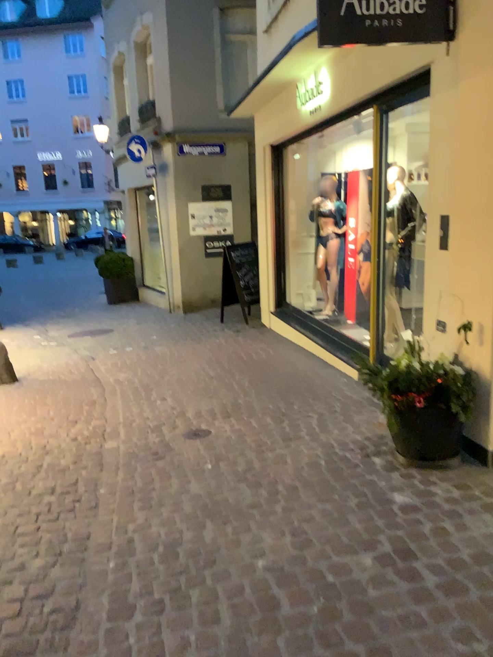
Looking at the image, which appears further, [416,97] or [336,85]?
[336,85]

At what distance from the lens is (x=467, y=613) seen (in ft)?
6.08

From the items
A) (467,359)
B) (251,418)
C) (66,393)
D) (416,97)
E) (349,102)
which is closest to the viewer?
(467,359)

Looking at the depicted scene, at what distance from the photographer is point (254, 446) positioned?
3467 millimetres

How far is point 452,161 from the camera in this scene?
9.84ft

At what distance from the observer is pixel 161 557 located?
7.60 feet

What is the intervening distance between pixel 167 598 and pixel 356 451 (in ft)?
5.20

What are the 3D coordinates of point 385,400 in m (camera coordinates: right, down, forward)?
(0.81, 0.46, 3.15)

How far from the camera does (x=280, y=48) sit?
4.83 m

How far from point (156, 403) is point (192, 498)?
5.90 feet

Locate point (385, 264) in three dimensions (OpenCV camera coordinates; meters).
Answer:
(1.12, -0.46, 4.38)

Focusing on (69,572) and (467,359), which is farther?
(467,359)

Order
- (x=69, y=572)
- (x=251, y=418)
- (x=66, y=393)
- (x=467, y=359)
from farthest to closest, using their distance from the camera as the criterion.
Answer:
(x=66, y=393) > (x=251, y=418) > (x=467, y=359) > (x=69, y=572)

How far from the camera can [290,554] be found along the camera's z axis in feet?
7.41

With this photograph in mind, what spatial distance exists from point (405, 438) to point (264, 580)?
1.31 meters

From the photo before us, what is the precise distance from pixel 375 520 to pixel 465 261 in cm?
150

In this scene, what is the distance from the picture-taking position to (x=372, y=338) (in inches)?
182

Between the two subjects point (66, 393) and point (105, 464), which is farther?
point (66, 393)

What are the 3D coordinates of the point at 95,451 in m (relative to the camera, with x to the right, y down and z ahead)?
(-0.98, 0.85, 3.55)

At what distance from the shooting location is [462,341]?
3139mm

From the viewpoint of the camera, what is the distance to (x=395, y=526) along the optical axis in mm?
2414

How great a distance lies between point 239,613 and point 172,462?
1.47 meters

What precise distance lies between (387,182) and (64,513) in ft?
10.7
